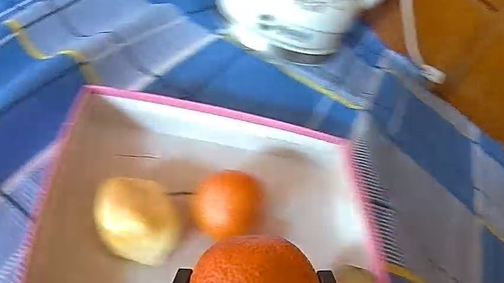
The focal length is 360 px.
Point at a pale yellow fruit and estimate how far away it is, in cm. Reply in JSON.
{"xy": [135, 215], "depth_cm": 16.7}
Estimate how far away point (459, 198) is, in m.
0.34
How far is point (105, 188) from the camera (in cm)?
17.7
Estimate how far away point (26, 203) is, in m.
0.18
